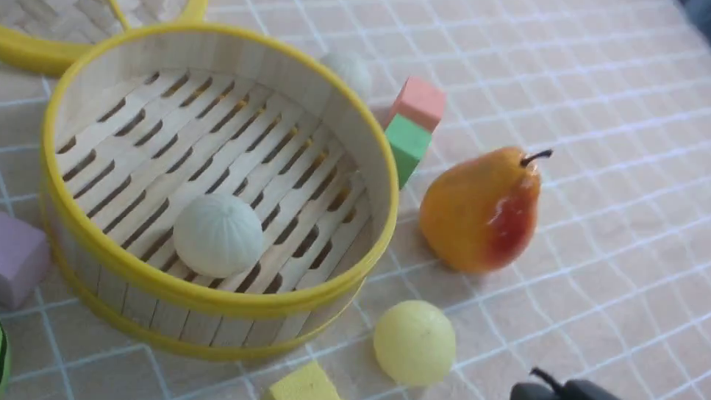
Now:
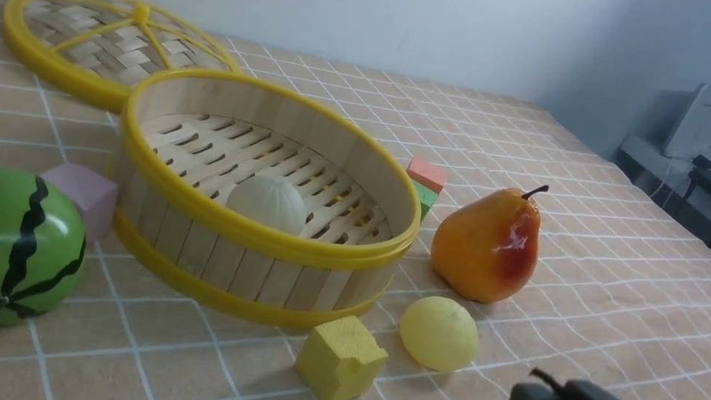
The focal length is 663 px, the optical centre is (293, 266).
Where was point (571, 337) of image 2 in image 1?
[570, 298]
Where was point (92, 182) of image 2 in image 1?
[17, 237]
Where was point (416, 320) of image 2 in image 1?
[389, 337]
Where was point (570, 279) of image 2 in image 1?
[582, 209]
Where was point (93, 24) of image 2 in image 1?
out of view
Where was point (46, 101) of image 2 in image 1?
out of view
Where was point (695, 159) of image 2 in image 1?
out of view
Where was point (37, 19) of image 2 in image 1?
out of view
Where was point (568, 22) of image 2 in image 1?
out of view
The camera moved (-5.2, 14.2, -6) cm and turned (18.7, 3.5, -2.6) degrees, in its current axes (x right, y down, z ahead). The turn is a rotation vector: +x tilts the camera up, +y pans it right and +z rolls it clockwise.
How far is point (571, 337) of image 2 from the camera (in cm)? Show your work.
In image 1: (570, 298)
Lens distortion: small
With the camera's turn undone = (570, 298) rotated by (-18.7, -3.5, 2.6) degrees = (535, 536)
Parallax in y = 536 − 337 = 199 px
Pixels from centre = 536 − 266 = 270 px
Depth = (focal length × move down − pixels from centre × move ahead) / parallax = (663 × 14.2 − 270 × (-6)) / 199 = (9414.6 − (-1620)) / 199 = 11034.6 / 199 = 55.5 cm
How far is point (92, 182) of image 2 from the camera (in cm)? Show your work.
In image 1: (17, 237)
Lens distortion: small
With the camera's turn undone = (17, 237) rotated by (-18.7, -3.5, 2.6) degrees = (-47, 446)
Parallax in y = 446 − 182 = 264 px
Pixels from centre = 446 − 266 = 180 px
Depth = (focal length × move down − pixels from centre × move ahead) / parallax = (663 × 14.2 − 180 × (-6)) / 264 = (9414.6 − (-1080)) / 264 = 10494.6 / 264 = 39.8 cm
